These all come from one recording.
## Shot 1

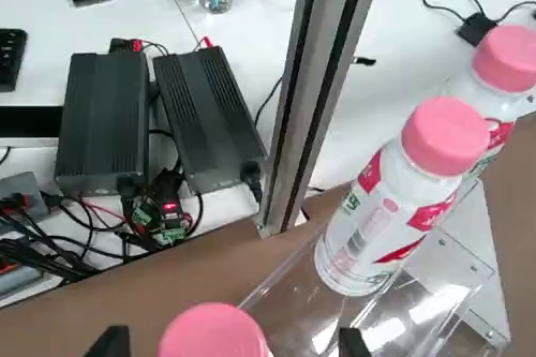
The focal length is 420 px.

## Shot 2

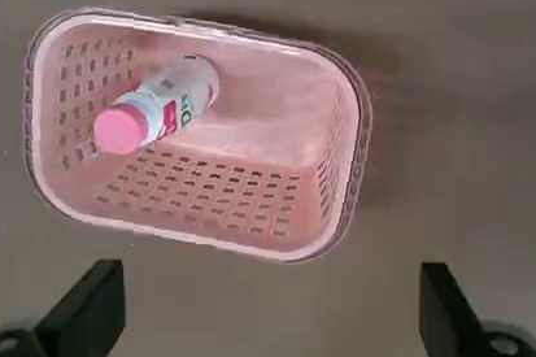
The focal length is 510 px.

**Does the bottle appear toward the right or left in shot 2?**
left

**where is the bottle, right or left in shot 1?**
right

